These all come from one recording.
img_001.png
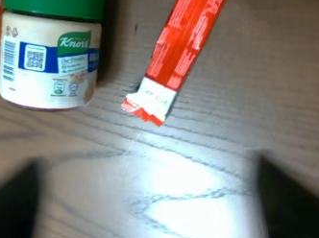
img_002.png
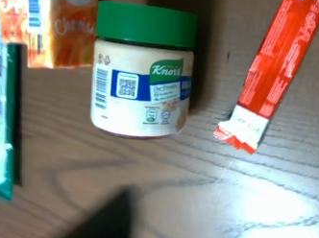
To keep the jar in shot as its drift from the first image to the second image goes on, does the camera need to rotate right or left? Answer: Right.
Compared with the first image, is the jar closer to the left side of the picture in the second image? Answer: No.
